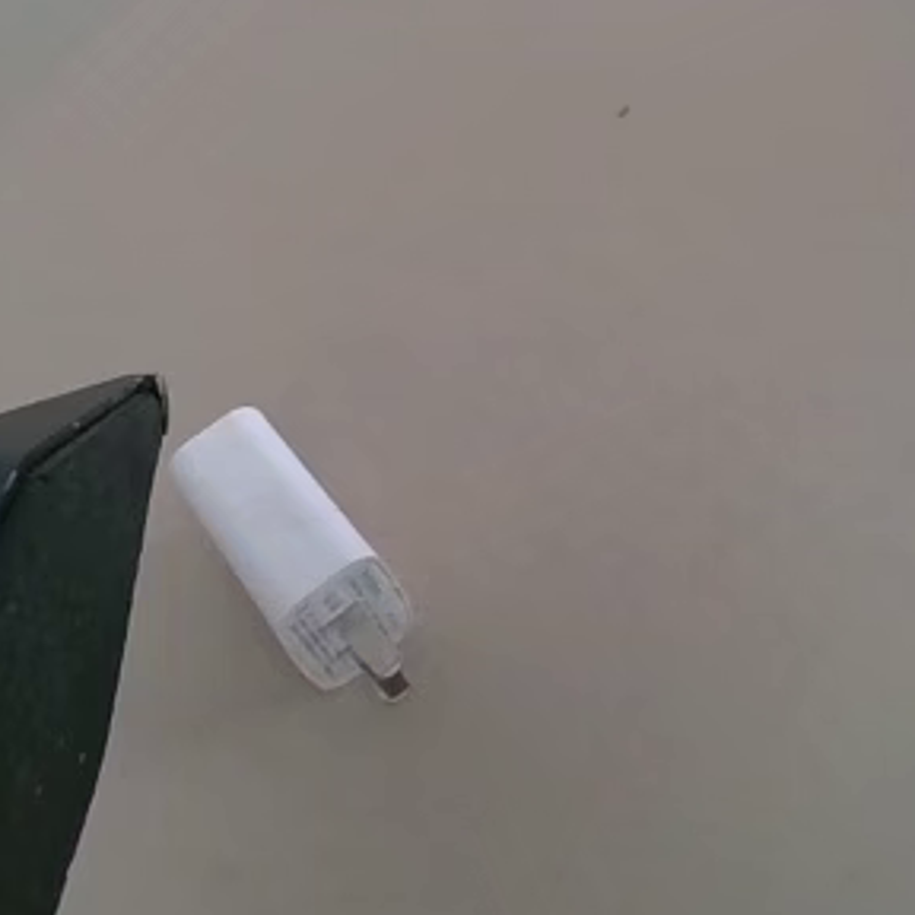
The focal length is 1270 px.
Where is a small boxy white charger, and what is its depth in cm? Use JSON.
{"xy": [303, 560], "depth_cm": 21.7}
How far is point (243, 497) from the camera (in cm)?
22.7
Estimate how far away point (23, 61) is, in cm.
37.1
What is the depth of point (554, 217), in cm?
29.7
